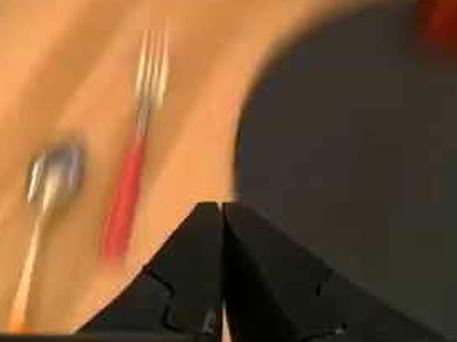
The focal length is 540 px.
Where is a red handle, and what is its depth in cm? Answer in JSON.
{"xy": [125, 198], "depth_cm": 40.3}
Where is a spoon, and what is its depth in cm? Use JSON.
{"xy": [55, 171], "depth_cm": 42.7}
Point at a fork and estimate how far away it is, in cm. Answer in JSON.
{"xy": [152, 78], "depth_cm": 44.9}
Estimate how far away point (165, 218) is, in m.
0.40
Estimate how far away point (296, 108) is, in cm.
42.7
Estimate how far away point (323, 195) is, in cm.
39.5
